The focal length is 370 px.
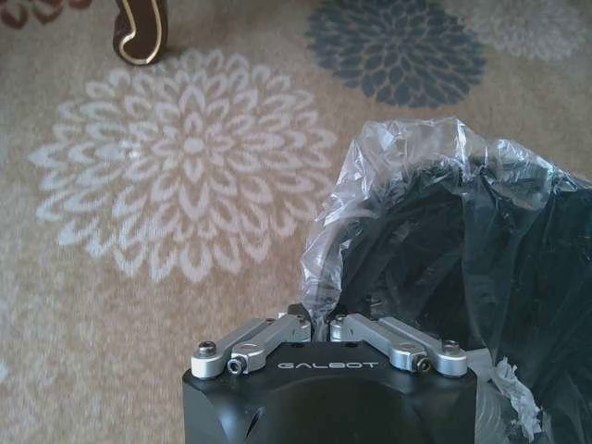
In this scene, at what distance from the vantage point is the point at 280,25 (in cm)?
72.0

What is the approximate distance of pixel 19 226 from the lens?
0.472 metres

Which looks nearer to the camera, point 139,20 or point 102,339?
point 102,339

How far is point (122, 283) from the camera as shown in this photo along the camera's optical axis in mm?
453

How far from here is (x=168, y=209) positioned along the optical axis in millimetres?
507

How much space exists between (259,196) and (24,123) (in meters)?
0.375

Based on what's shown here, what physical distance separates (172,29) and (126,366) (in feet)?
1.962

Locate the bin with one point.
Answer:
[462, 268]

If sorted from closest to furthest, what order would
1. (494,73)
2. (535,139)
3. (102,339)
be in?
(102,339) → (535,139) → (494,73)

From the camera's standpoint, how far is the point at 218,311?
0.450m

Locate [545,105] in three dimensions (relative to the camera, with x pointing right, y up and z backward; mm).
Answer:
(476, 233, -694)

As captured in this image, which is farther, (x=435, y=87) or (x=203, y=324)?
(x=435, y=87)

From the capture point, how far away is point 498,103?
0.682 meters

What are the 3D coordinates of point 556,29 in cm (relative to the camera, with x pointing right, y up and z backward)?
(58.5, 44.7, -81.7)

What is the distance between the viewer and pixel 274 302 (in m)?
0.464

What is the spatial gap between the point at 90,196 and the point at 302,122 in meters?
0.340

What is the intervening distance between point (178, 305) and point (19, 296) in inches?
7.32

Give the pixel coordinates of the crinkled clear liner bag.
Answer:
[398, 177]

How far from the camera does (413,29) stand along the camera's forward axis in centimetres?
76.2
